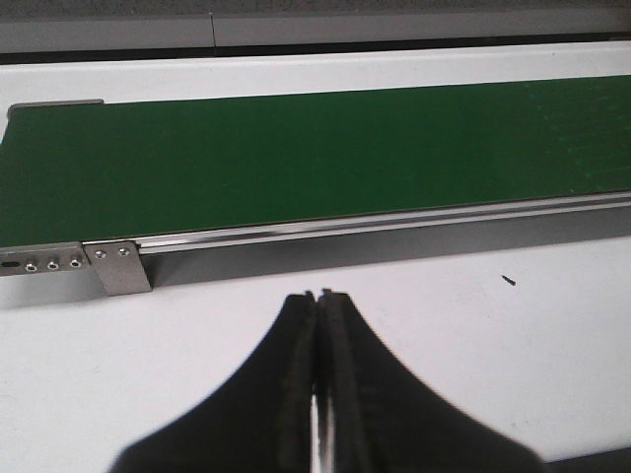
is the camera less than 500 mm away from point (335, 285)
yes
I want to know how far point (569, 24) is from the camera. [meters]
0.643 m or so.
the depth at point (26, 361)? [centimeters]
The depth is 34.9 cm.
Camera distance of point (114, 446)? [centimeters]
31.9 cm.
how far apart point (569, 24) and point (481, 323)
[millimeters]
468 mm or so.
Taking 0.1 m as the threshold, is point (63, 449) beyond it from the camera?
yes
